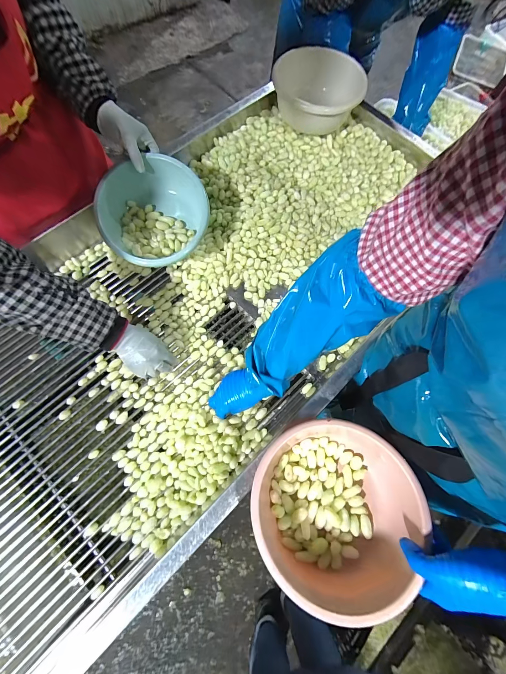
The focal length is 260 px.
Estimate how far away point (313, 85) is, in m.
0.646
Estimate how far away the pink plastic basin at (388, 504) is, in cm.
39.5
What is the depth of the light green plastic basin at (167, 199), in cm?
60.2
